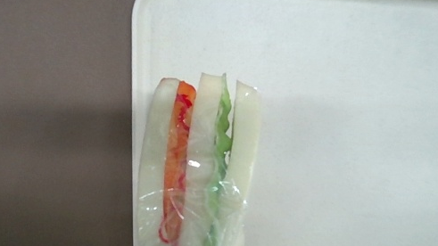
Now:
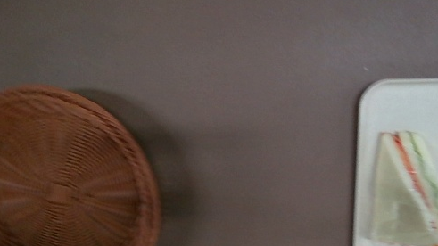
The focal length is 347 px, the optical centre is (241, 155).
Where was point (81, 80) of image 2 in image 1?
out of view
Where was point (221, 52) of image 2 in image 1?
out of view
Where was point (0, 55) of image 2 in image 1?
out of view
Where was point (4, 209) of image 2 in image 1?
out of view
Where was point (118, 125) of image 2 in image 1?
out of view
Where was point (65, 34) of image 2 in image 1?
out of view
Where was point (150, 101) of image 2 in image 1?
out of view
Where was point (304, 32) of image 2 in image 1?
out of view
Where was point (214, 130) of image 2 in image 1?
out of view
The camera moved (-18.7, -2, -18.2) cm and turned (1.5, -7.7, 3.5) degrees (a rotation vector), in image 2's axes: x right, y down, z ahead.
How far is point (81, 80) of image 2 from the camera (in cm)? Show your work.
In image 1: out of view, so can't triangulate
Depth ≈ 45.2 cm
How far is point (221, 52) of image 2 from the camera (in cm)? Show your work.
In image 1: out of view, so can't triangulate
Depth ≈ 43.2 cm
